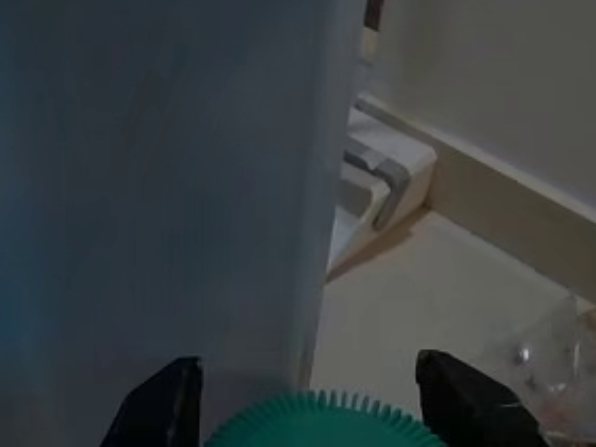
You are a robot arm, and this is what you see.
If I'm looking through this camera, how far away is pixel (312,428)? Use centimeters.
approximately 8.2 cm

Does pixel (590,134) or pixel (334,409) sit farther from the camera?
pixel (590,134)

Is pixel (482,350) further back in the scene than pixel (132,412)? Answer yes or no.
yes

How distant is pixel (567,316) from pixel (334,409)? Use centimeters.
approximately 68.4 cm

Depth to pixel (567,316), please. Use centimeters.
approximately 72.8 cm

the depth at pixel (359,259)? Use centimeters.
approximately 88.6 cm

